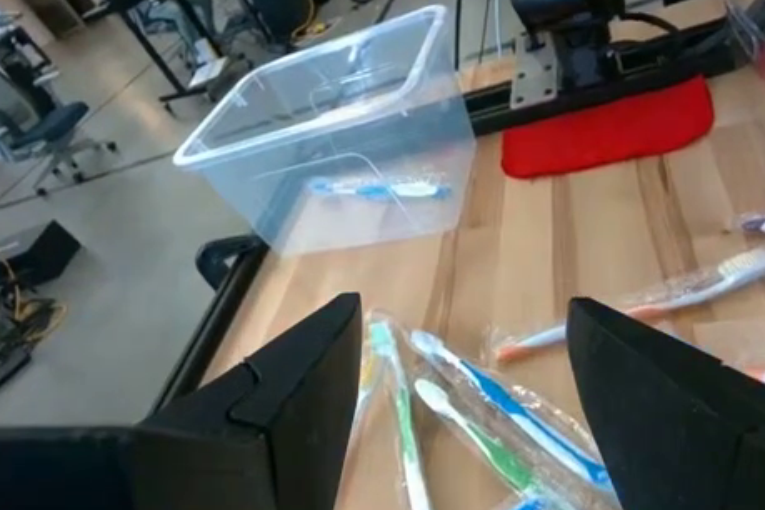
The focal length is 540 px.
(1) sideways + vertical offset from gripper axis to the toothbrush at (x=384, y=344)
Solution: left by 1.4 inches, down by 6.9 inches
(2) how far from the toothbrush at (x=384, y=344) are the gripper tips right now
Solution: 12.6 inches
